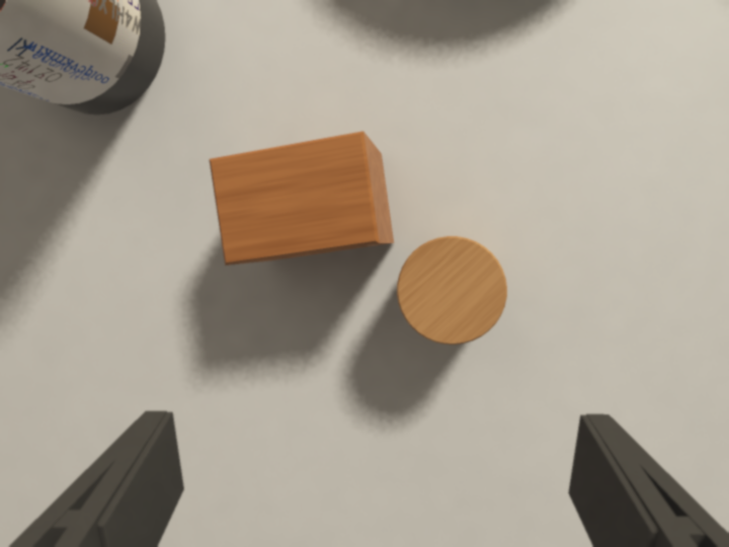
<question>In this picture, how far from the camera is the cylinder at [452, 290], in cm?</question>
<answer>14.3 centimeters, roughly.</answer>
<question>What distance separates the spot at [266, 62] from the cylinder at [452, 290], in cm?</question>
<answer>My estimate is 9.8 centimeters.</answer>
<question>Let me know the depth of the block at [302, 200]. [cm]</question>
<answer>Depth: 13.9 centimeters.</answer>
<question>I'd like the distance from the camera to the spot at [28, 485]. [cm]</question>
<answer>About 20.0 centimeters.</answer>
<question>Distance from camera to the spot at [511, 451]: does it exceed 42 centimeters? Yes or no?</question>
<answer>No</answer>
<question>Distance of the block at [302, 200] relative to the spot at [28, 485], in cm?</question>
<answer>Just about 15.8 centimeters.</answer>
